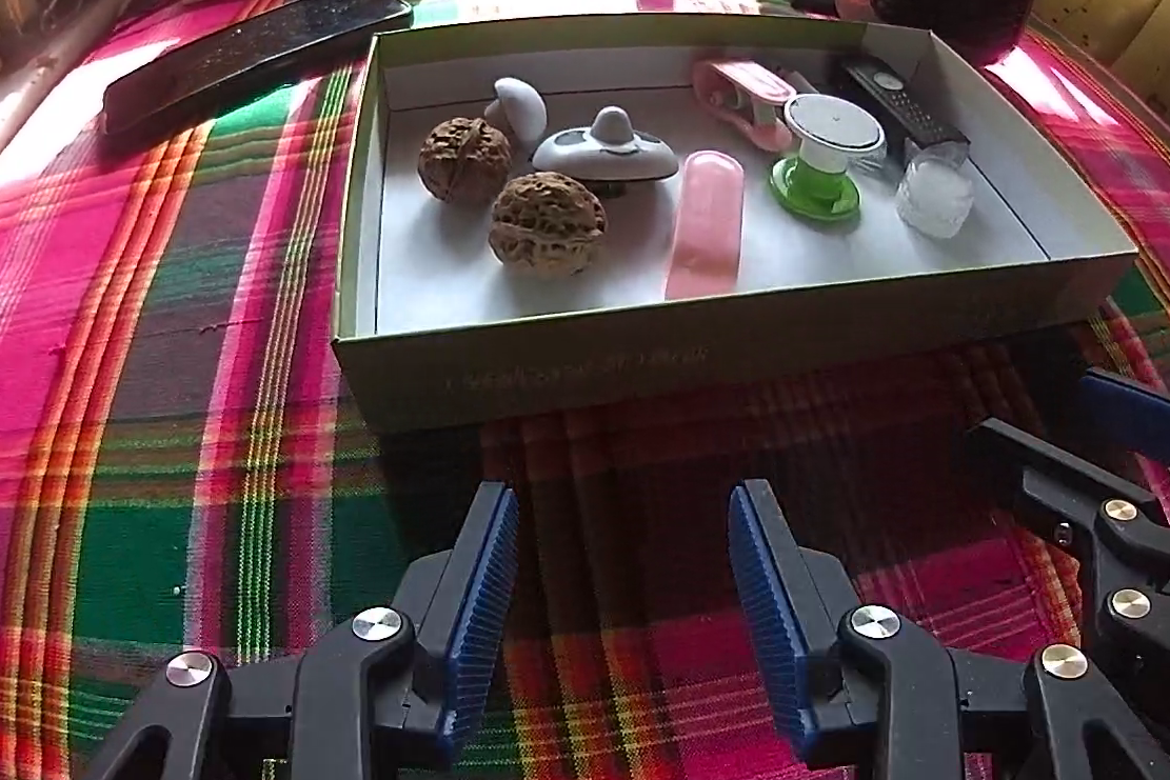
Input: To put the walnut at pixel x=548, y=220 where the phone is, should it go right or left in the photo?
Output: left
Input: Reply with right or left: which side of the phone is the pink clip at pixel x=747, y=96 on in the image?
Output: right
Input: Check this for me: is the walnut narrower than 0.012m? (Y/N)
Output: N
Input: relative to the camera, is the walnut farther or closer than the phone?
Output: closer
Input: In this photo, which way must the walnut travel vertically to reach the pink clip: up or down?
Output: up
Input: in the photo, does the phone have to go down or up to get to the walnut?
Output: down
